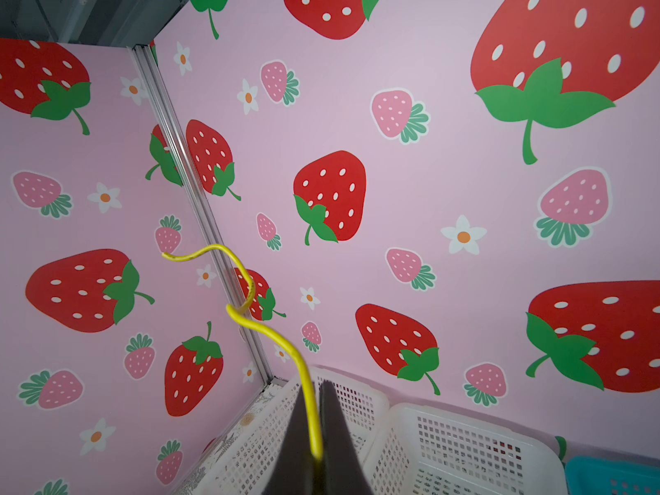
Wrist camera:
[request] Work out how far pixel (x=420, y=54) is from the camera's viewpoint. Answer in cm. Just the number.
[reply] 38.8
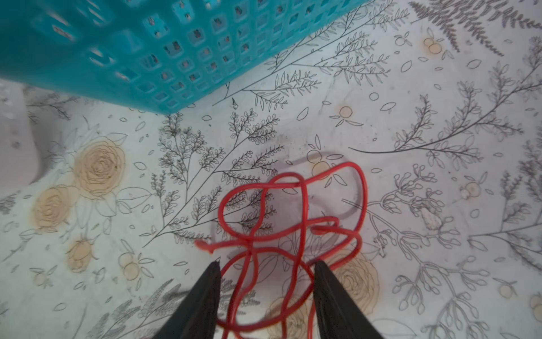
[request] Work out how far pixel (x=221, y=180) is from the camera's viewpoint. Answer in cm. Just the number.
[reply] 12.9
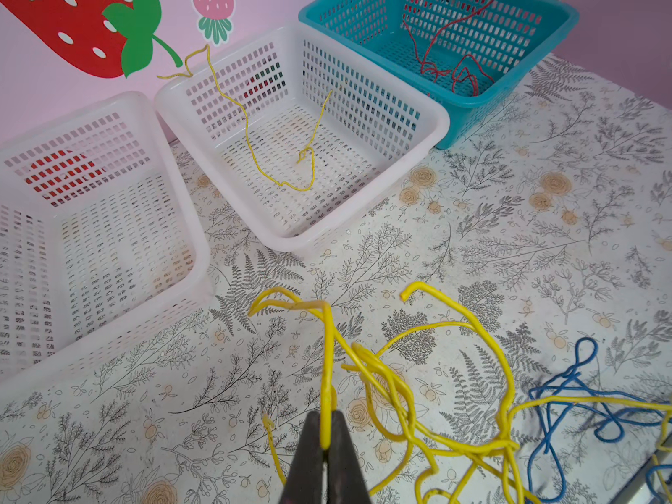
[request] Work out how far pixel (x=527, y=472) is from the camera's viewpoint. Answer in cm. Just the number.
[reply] 26.4
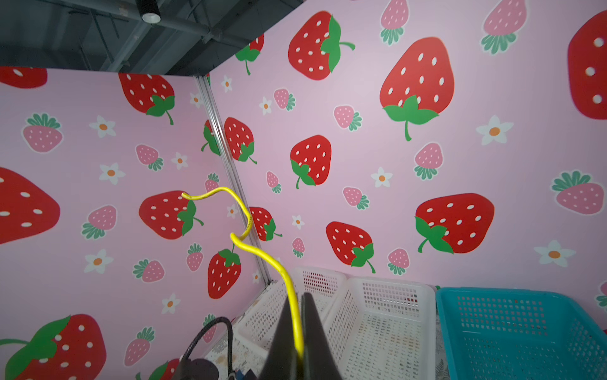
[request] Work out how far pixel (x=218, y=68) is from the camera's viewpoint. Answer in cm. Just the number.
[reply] 88.2
